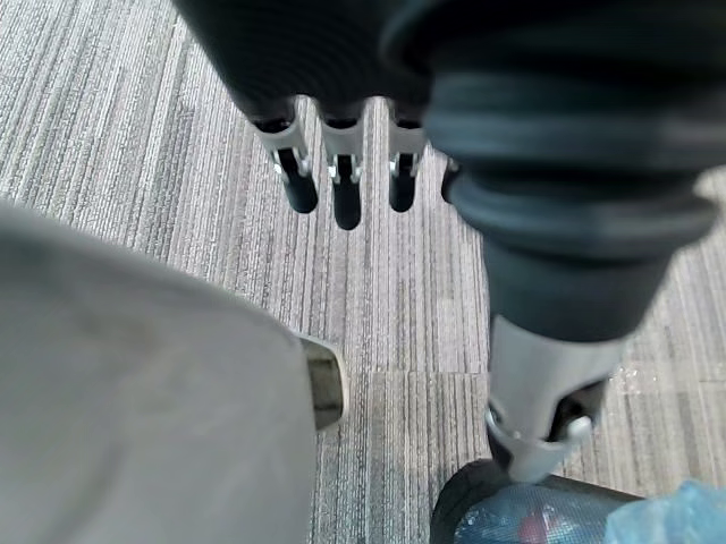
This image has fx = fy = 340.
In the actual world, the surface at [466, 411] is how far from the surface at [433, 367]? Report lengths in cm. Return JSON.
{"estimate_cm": 7.5}
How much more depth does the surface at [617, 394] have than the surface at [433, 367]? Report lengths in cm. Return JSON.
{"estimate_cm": 8.5}
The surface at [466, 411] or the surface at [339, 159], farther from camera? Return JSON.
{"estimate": "surface at [466, 411]"}
